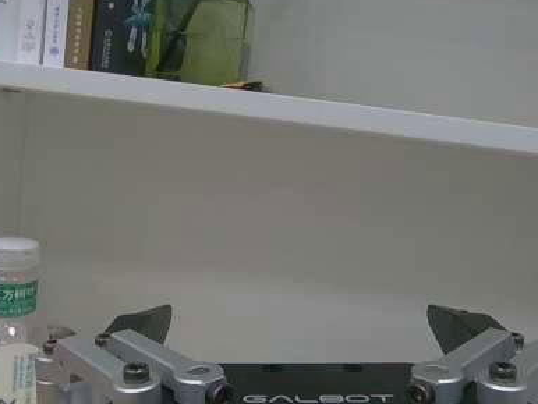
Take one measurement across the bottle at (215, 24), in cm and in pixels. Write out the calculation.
Actual size ≈ 9.4 cm
Edge pixels: (150, 18), (252, 28)
Size in pixels = sqrt((252 - 150)^2 + (28 - 18)^2) = 102 px
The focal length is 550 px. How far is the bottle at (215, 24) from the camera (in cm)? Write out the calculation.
Depth = focal length * actual size / size in pixels = 550 * 9.4 / 102 = 50.7 cm
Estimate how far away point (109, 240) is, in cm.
65.6
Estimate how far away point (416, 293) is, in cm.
65.5
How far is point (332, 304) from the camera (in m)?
0.659
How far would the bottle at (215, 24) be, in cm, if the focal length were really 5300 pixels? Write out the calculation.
Depth = focal length * actual size / size in pixels = 5300 * 9.4 / 102 = 488.4 cm
